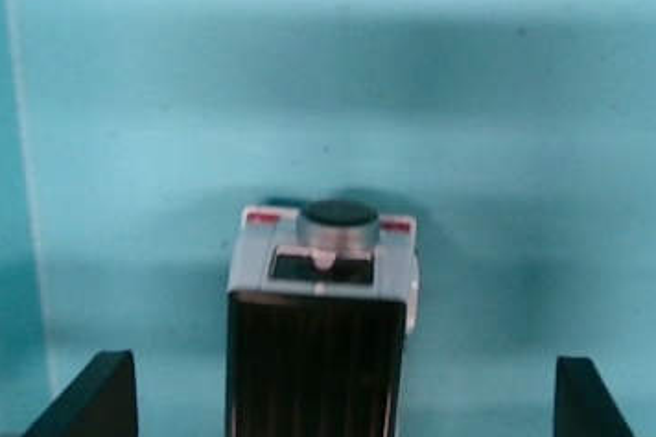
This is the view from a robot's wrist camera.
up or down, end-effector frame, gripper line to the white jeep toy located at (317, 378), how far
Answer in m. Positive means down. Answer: 0.005
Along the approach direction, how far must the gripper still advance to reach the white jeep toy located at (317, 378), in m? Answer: 0.008
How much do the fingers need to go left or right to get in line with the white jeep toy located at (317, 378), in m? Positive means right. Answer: -0.009
